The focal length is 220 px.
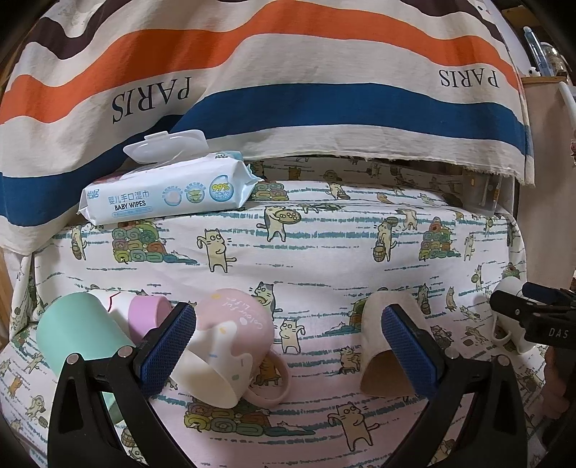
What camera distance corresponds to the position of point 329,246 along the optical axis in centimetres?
24.3

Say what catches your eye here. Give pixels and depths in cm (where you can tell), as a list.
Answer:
- mint cup (76, 335)
- beige cup (382, 346): 16.7 cm
- lilac cup (148, 313): 18.8 cm

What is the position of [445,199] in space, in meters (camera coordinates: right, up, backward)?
(0.325, 0.084, -0.361)

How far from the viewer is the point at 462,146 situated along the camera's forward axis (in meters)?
0.259

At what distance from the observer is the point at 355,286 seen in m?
0.261

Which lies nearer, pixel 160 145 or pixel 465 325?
pixel 160 145

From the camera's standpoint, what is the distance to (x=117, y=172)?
0.224 m

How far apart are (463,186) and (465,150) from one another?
87 mm

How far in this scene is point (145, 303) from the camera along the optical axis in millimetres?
196

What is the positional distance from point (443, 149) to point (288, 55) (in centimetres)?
28.2

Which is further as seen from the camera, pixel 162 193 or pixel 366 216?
pixel 366 216

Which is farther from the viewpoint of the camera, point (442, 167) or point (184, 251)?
point (442, 167)

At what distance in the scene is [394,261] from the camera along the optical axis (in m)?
0.260

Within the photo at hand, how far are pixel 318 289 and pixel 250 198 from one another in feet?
0.511

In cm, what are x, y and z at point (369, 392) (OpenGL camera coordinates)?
(7.8, -14.4, -16.3)

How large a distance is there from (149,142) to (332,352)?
0.315m

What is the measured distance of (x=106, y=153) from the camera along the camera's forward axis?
180 millimetres

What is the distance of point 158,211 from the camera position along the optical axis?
0.653ft
